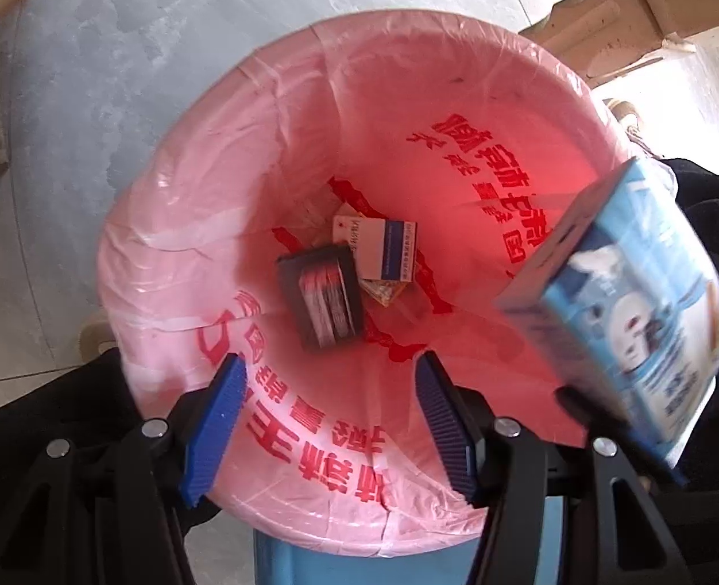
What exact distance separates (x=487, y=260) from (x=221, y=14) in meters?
0.416

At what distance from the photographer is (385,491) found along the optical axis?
0.188 metres

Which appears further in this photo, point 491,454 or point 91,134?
point 91,134

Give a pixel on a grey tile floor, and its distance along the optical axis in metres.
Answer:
(161, 19), 0.296 metres

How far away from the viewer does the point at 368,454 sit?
21.9 centimetres

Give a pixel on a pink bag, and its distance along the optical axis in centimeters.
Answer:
[195, 226], 13.5 centimeters

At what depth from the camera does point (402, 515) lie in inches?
6.72

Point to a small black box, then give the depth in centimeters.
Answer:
(321, 303), 30.7 centimeters

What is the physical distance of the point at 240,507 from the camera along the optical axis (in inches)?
5.29

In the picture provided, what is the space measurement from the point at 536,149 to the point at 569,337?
13.6cm

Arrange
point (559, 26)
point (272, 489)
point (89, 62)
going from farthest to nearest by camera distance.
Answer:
1. point (89, 62)
2. point (559, 26)
3. point (272, 489)

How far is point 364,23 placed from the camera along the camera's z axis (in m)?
0.100

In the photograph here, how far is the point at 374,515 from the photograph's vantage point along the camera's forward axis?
169 millimetres

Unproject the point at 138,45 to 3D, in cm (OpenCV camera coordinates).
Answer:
(-27.6, -31.3, 30.0)

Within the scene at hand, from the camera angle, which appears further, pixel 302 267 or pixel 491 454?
pixel 302 267

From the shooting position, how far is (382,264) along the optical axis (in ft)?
1.155

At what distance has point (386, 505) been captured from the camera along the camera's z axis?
0.579ft

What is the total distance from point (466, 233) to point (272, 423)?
8.74 inches

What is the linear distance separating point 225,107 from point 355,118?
0.290 ft

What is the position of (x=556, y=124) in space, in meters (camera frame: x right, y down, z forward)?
(0.100, -0.081, 0.141)
